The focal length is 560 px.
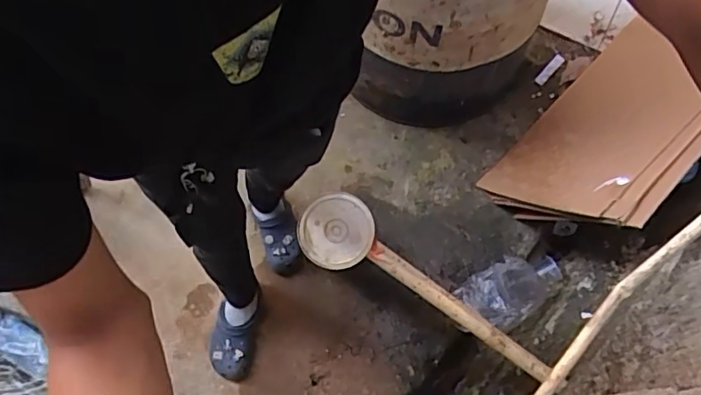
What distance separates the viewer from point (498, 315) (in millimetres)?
1476

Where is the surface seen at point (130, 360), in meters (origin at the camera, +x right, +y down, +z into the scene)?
(-0.149, 0.110, 0.381)

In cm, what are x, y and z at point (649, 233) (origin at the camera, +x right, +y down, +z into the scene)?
(80.8, 9.7, 152.1)

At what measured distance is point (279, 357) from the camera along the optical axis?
1455mm

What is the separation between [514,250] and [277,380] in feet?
2.380

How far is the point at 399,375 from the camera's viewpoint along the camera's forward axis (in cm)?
143.0

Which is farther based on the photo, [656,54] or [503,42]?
[656,54]

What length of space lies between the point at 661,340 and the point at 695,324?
7.8 centimetres

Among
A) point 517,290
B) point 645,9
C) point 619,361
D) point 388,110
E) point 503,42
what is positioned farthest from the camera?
point 388,110

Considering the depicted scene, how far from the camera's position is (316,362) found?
145.7 centimetres

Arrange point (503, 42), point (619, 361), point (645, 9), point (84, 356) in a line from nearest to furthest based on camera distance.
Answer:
point (645, 9)
point (84, 356)
point (619, 361)
point (503, 42)

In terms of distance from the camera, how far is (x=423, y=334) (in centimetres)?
145.7

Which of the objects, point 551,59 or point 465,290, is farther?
point 551,59

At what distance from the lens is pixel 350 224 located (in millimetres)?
1288

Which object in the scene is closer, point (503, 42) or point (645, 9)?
point (645, 9)

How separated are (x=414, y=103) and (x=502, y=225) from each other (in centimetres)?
42.5

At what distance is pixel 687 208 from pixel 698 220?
2.084 feet

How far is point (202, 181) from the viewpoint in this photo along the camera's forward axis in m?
0.729

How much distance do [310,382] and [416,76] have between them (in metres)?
0.873

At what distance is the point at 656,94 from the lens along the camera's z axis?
4.905 ft

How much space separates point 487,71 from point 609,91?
40.5 centimetres

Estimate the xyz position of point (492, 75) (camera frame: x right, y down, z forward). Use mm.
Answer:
(385, -332, 1529)

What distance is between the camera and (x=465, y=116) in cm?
159.2
